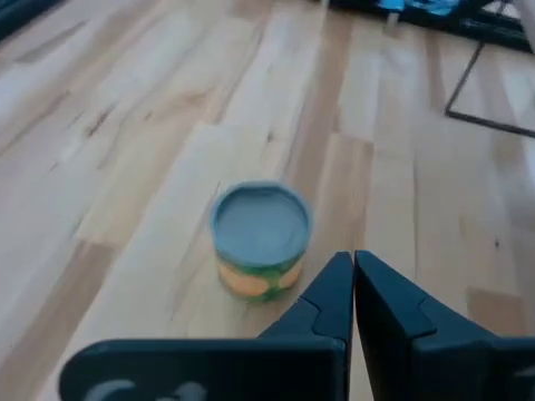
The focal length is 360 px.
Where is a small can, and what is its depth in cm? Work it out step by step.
Position in the image: (262, 224)
Opposite edges: (261, 182), (261, 300)
Apparent span = 300 − 182 = 118 px
Actual span ≈ 8.2 cm
Depth = focal length × actual span ÷ apparent span = 360 × 8.2 ÷ 118 = 25.0 cm
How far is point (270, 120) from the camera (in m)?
0.374
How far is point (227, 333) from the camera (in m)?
0.239
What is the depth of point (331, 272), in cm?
8.9
